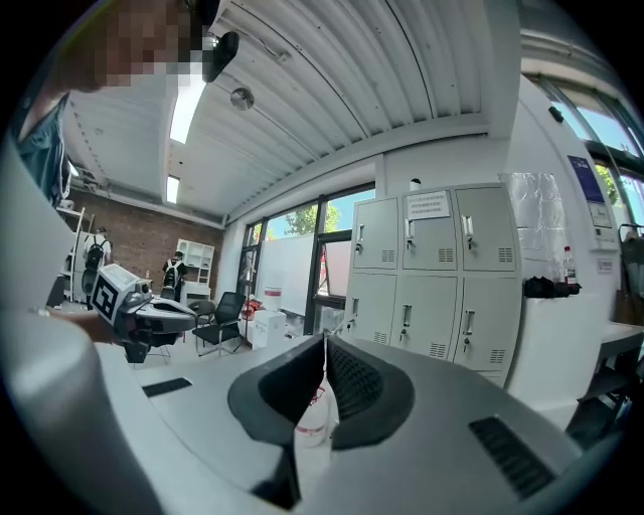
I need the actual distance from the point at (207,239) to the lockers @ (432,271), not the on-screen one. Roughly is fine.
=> 491 cm
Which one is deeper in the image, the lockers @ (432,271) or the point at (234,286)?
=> The point at (234,286)
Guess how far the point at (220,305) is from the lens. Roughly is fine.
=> 204 cm
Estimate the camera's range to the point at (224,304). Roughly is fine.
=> 205 cm
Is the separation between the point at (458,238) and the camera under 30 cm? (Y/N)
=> N
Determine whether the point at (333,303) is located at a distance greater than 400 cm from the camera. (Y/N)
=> N
